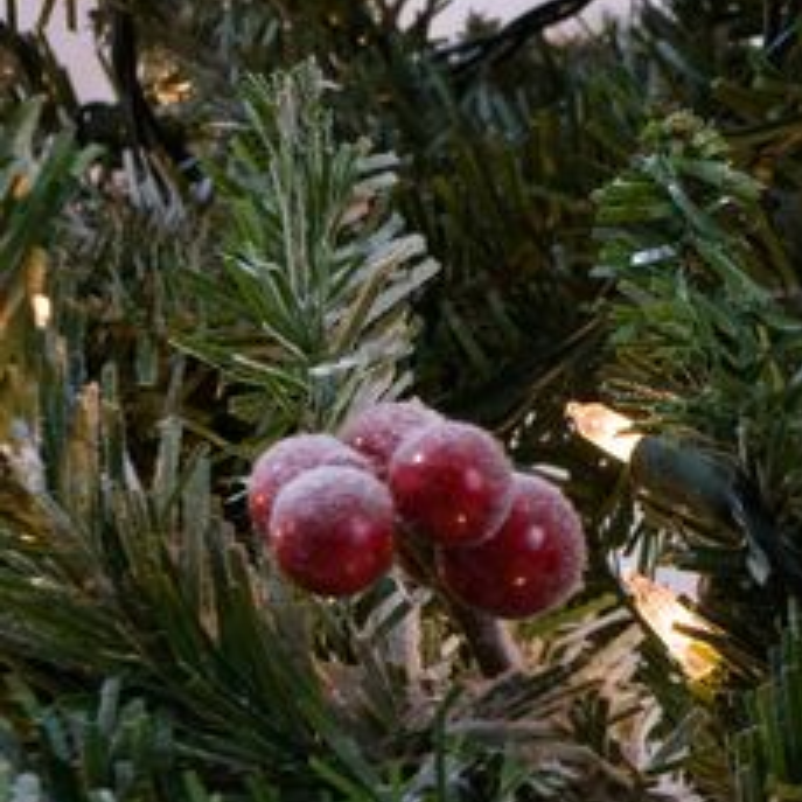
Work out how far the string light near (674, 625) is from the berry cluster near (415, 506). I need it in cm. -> Close to 9 centimetres.
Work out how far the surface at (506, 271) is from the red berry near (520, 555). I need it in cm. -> Close to 17 centimetres.
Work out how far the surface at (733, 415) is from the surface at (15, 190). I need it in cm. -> Close to 9 centimetres.
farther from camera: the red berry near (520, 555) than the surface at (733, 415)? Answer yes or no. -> No.
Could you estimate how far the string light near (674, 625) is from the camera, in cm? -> That's 42 centimetres.
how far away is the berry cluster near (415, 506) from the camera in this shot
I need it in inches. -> The berry cluster near (415, 506) sits about 13 inches away.
